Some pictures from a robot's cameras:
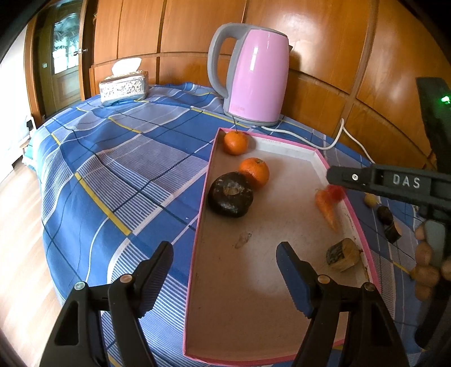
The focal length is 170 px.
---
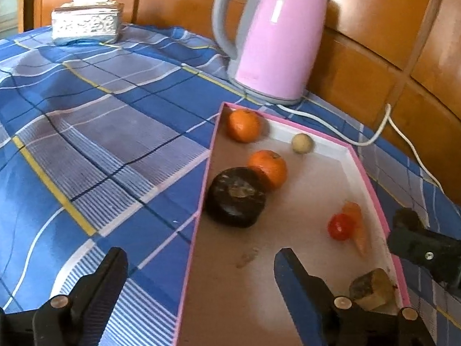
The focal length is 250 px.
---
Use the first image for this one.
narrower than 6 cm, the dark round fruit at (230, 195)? Yes.
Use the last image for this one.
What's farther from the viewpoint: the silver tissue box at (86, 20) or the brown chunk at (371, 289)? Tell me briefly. It would be the silver tissue box.
